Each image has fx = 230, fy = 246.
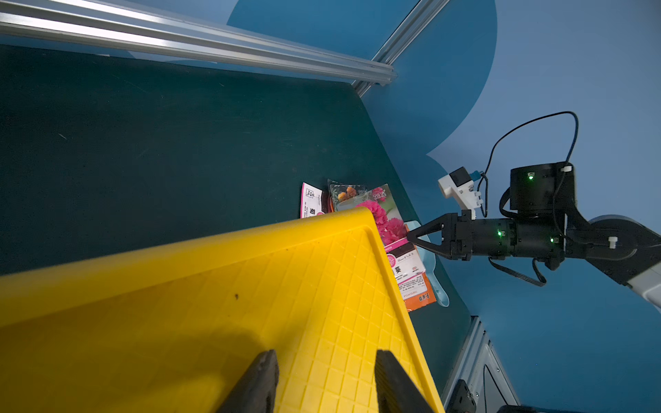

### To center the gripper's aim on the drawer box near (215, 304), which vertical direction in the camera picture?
Up.

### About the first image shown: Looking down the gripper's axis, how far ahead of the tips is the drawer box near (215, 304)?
6 mm.

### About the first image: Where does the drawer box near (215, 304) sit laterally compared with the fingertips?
Left 44 mm.

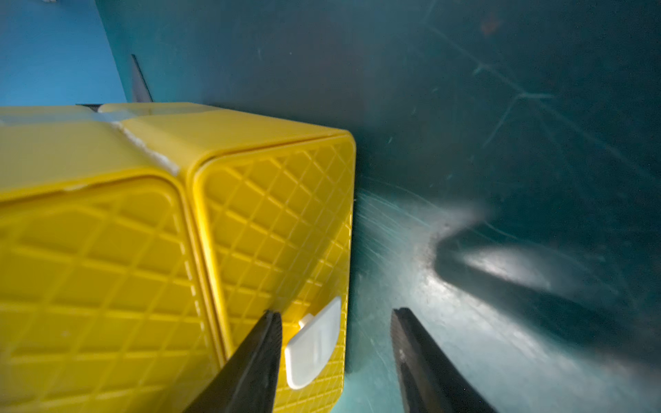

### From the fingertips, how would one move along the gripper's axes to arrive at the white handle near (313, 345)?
Left 13 mm / down 18 mm / forward 5 mm.

